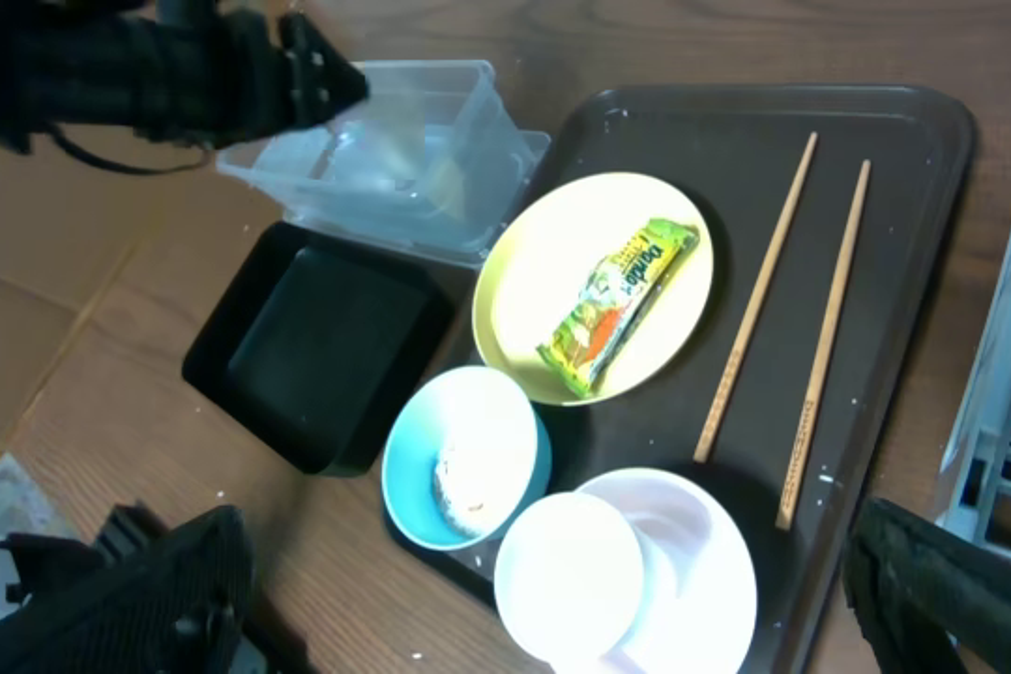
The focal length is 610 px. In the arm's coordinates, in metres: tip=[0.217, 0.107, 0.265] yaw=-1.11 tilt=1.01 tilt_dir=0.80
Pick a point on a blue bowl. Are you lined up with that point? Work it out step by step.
Blue bowl: pixel (472, 405)
Where the gripper would land if lowered straight down: (793, 630)
Offset right in the picture ≈ -0.186 m
Offset up in the picture ≈ 0.146 m
Picture right, in the arm's axes = (cos(yaw), sin(yaw)) = (cos(-1.11), sin(-1.11)) = (0.445, -0.896)
Picture up, in the arm's axes = (-sin(yaw), cos(yaw)) = (0.896, 0.445)
Move = offset right * picture right + offset up * picture up = -0.186 * (0.445, -0.896) + 0.146 * (0.896, 0.445) = (0.048, 0.232) m
Target = tip + move = (0.217, 0.107) + (0.048, 0.232) = (0.265, 0.339) m
Distance to move = sqrt(0.048^2 + 0.232^2) = 0.237 m
Lined up (within 0.02 m)? 0.237 >= 0.02, so no
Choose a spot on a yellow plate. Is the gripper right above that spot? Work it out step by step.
Yellow plate: pixel (588, 216)
Where the gripper would land if lowered straight down: (793, 630)
Offset right in the picture ≈ -0.097 m
Offset up in the picture ≈ 0.292 m
Picture right, in the arm's axes = (cos(yaw), sin(yaw)) = (cos(-1.11), sin(-1.11)) = (0.445, -0.896)
Picture up, in the arm's axes = (-sin(yaw), cos(yaw)) = (0.896, 0.445)
Move = offset right * picture right + offset up * picture up = -0.097 * (0.445, -0.896) + 0.292 * (0.896, 0.445) = (0.218, 0.217) m
Target = tip + move = (0.217, 0.107) + (0.218, 0.217) = (0.435, 0.324) m
Distance to move = sqrt(0.218^2 + 0.217^2) = 0.308 m
Lined up (within 0.02 m)? 0.308 >= 0.02, so no
